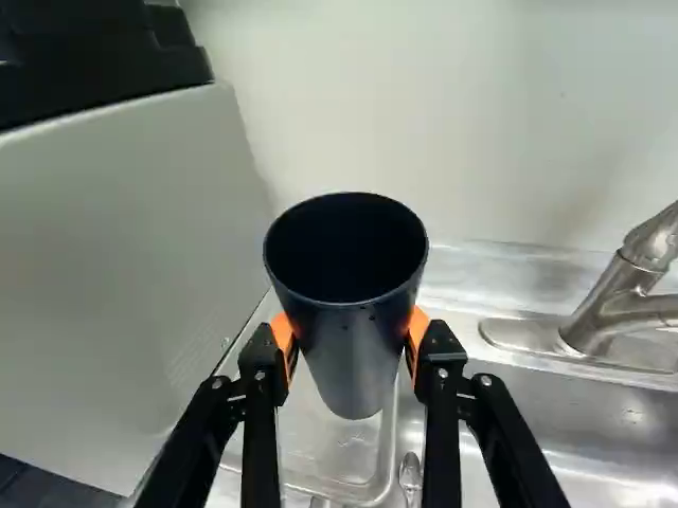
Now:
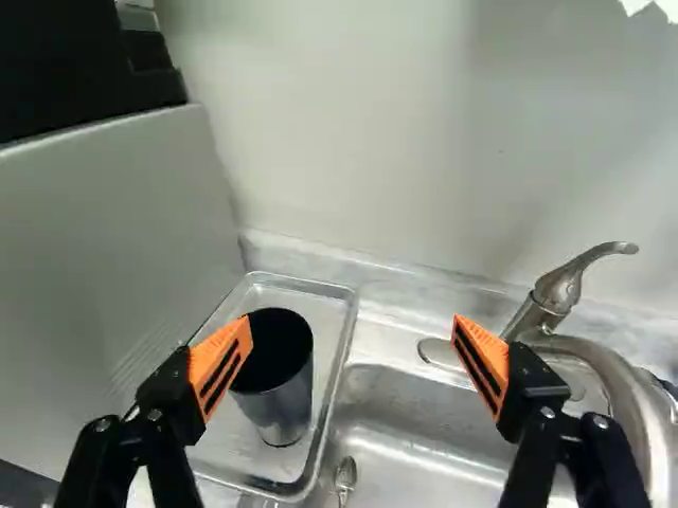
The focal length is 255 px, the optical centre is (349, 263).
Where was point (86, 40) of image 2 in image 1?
[108, 13]
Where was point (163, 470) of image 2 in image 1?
on the gripper
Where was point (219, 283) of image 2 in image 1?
[259, 277]
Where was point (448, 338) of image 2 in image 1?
[512, 316]
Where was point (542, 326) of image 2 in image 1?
[636, 288]
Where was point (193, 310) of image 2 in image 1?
[236, 306]
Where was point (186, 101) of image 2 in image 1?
[213, 80]
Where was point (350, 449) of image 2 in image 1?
[409, 445]
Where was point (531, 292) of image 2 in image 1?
[618, 251]
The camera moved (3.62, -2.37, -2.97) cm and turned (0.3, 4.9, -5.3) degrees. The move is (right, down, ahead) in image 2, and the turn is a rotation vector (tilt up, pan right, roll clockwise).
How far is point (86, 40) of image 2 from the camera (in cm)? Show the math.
In image 1: (108, 13)
Lens distortion: too large to triangulate
Depth by eye ≈ 19.9 cm
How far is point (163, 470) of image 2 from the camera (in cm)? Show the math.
In image 1: it moves with the camera, so can't triangulate
Depth by eye ≈ 8.6 cm
